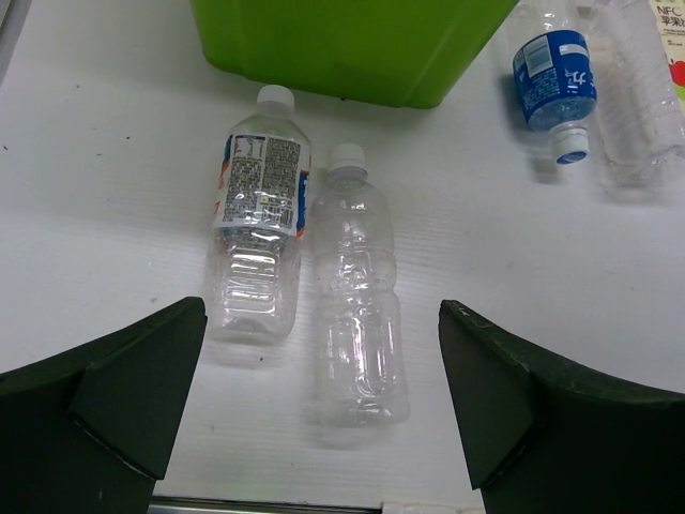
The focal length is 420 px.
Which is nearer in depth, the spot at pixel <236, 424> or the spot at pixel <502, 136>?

The spot at pixel <236, 424> is closer.

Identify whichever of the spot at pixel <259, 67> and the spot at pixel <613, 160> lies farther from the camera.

I'd go with the spot at pixel <613, 160>.

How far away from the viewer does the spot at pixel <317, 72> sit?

About 14.1 in.

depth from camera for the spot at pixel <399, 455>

Its depth is about 12.6 in.

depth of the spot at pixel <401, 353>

It's roughly 13.0 in from the lens.

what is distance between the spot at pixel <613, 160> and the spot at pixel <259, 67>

My estimate is 14.2 in.

